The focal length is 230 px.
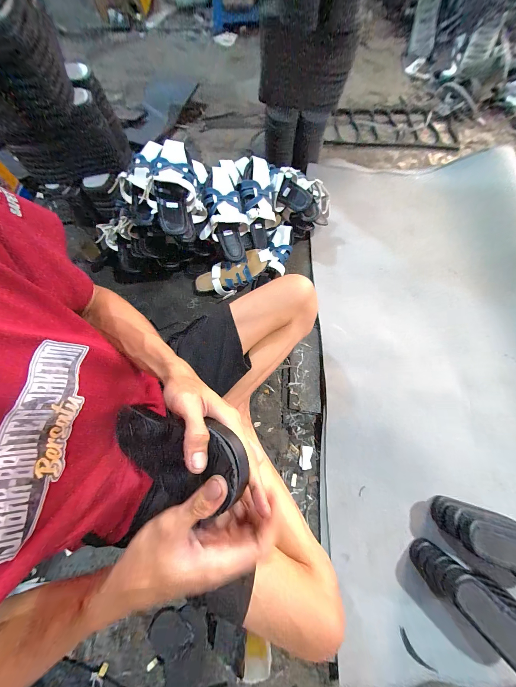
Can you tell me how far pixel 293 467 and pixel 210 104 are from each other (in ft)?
5.340

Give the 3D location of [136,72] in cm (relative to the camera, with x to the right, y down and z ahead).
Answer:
(-61.2, -136.5, 115.5)

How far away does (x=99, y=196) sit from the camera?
0.674m

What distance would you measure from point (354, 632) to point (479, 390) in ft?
2.152

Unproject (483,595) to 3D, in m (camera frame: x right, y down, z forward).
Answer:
(0.416, 0.466, 0.424)

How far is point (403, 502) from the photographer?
0.573m

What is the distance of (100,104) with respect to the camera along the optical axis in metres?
0.564

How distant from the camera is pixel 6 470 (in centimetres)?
19.8

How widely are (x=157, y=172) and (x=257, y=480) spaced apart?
0.613 metres

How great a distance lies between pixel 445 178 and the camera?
0.810 metres

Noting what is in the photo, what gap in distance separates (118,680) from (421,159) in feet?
5.570

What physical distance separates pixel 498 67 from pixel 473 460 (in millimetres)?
1461

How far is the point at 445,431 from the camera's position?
2.021 feet

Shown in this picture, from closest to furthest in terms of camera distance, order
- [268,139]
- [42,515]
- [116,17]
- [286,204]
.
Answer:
[42,515] < [286,204] < [268,139] < [116,17]

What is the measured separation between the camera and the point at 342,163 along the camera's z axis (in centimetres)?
84.5

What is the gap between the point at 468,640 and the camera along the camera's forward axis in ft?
1.611

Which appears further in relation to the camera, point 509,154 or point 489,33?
point 489,33

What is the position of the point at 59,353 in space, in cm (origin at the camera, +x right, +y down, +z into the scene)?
(-21.2, 1.1, 24.6)

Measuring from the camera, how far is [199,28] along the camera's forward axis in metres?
1.183

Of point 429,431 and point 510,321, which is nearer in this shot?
point 429,431

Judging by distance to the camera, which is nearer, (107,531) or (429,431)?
(107,531)

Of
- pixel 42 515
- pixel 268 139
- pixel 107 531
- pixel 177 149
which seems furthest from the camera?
pixel 268 139

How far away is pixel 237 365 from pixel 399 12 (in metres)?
1.940
